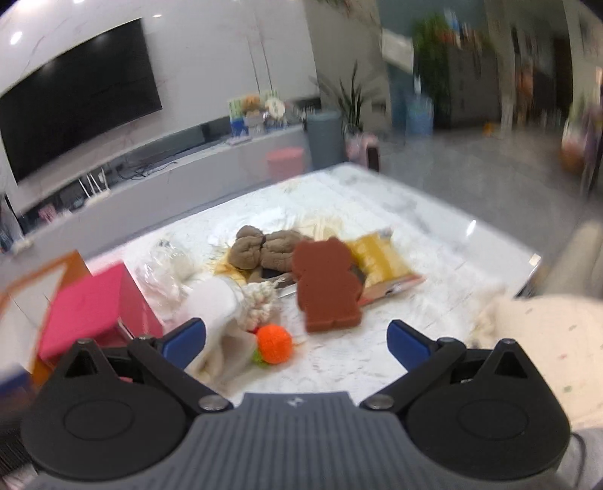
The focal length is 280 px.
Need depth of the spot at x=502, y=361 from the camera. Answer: approximately 0.07m
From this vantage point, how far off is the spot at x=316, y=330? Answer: approximately 0.30m
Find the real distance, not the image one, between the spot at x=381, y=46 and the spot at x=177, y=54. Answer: approximately 1.68m
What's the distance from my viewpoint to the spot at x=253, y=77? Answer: approximately 1.69m
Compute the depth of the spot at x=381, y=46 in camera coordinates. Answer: approximately 1.89m
